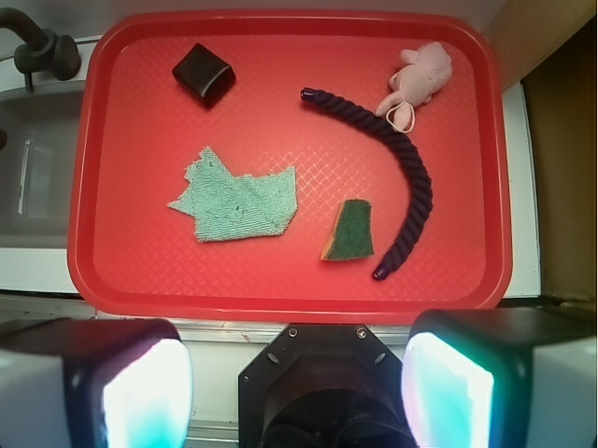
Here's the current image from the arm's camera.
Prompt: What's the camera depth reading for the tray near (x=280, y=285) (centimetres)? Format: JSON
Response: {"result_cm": 28.9}

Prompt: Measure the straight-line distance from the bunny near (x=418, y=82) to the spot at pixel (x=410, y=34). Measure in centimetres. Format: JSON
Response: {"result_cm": 7.8}

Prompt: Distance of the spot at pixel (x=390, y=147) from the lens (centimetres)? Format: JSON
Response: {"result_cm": 30.0}

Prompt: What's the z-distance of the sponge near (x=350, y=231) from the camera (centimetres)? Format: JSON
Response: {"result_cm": 26.5}

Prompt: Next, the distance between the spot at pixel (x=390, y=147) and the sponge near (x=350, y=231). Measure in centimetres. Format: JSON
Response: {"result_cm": 10.1}

